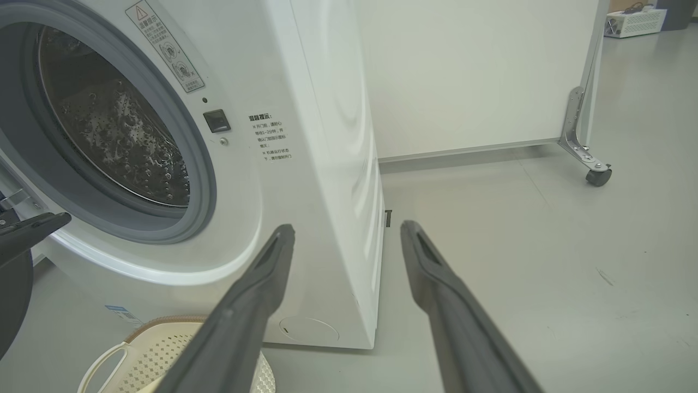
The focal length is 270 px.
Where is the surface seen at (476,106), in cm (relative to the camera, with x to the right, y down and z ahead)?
(38.1, -26.6, 80.3)

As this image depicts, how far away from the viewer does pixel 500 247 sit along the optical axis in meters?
0.659

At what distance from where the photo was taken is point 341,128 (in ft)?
1.229

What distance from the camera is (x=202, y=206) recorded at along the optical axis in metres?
0.353

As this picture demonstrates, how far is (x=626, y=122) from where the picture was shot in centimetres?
98.4

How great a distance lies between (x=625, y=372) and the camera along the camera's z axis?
0.406 metres

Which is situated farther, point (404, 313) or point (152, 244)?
point (404, 313)

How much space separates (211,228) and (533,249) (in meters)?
0.695

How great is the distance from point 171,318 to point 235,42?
529 millimetres

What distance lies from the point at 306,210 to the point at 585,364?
53.5 cm

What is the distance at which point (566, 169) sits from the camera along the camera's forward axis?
840mm

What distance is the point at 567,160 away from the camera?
0.874 m

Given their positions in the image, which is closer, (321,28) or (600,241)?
(321,28)

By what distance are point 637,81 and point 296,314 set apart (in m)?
1.888

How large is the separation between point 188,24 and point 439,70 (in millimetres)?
694

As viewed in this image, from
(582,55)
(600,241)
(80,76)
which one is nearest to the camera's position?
(80,76)

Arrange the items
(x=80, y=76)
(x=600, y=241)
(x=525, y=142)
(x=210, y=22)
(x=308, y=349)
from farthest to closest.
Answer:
(x=525, y=142)
(x=600, y=241)
(x=308, y=349)
(x=80, y=76)
(x=210, y=22)

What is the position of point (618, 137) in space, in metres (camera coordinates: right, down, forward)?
(0.957, -0.204, 0.919)

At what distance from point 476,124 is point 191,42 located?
81.4 cm

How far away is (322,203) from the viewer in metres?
0.299

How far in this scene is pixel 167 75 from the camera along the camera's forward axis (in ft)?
0.838

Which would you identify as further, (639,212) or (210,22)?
(639,212)

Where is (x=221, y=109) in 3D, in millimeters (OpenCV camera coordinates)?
(-131, -86, 267)
